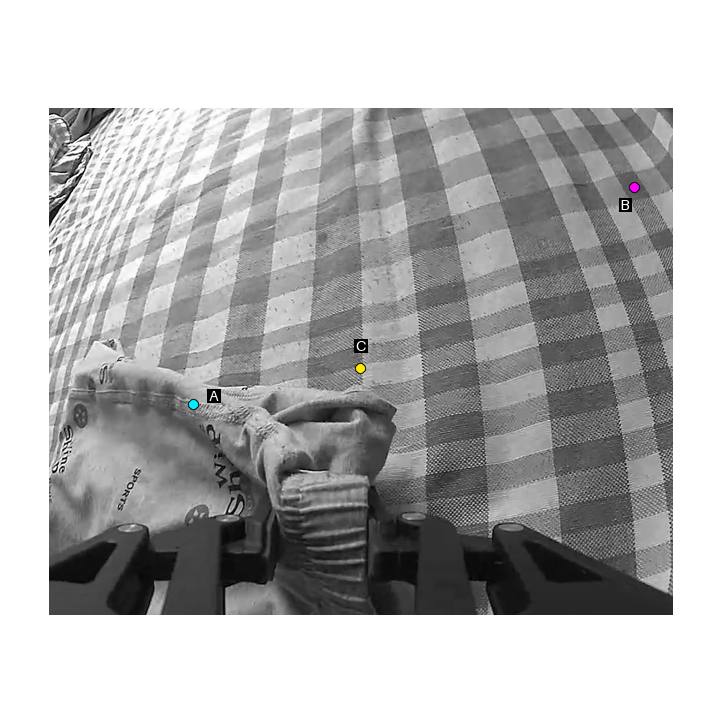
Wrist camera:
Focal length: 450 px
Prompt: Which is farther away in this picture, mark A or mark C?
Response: Mark C.

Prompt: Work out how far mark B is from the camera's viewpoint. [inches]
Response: About 8.4 inches.

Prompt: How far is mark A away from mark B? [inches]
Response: About 10.4 inches.

